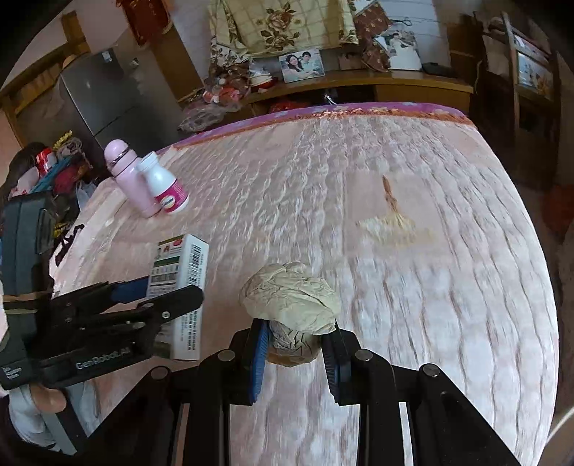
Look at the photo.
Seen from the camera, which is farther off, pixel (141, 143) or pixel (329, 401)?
pixel (141, 143)
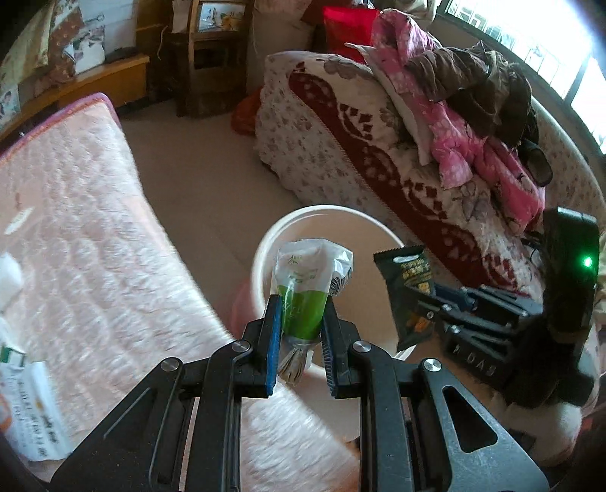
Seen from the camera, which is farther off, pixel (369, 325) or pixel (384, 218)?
pixel (384, 218)
